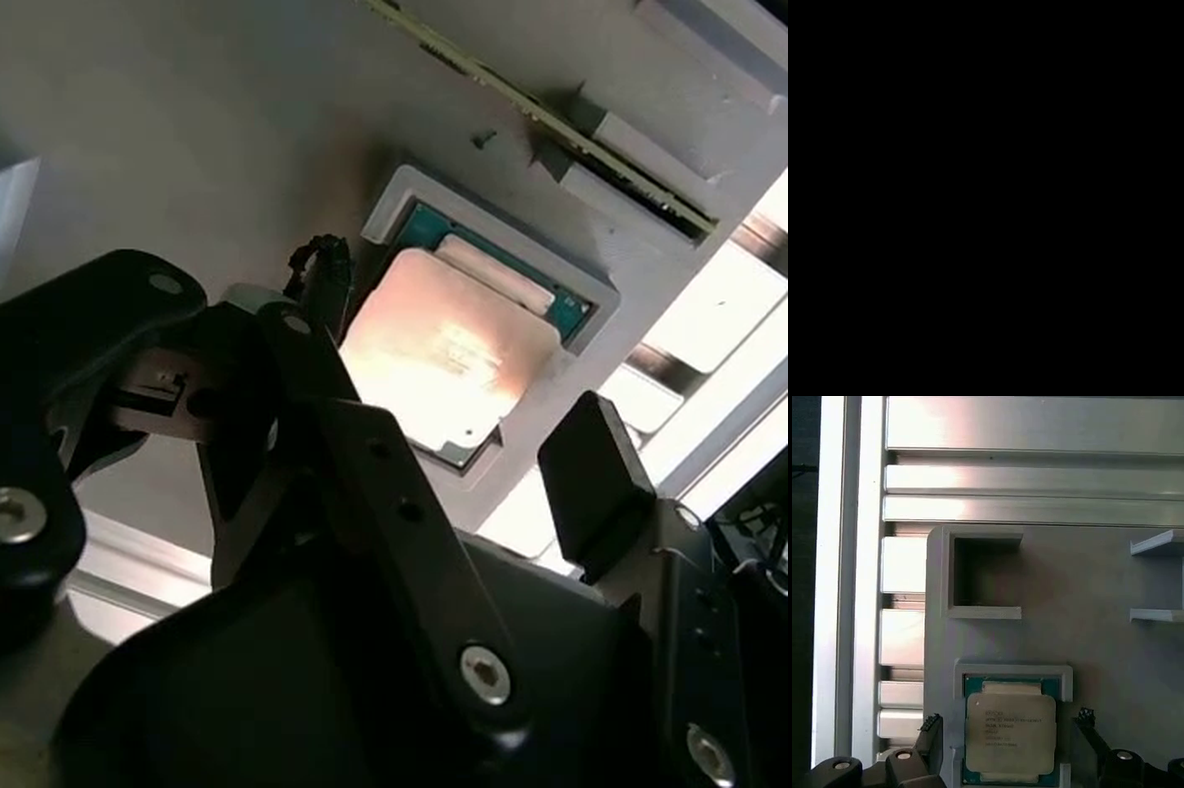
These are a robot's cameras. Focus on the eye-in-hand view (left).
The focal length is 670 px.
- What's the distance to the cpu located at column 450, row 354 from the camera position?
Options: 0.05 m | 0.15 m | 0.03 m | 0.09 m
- 0.15 m
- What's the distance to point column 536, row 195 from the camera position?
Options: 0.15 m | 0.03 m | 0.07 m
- 0.15 m
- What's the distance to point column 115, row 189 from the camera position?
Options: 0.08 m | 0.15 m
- 0.15 m
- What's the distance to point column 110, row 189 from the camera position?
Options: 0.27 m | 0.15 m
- 0.15 m
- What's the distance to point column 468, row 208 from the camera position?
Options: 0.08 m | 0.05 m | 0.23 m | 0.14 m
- 0.14 m
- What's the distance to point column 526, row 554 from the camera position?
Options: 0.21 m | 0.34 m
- 0.21 m
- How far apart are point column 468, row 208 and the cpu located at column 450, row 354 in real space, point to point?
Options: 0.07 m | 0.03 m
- 0.03 m
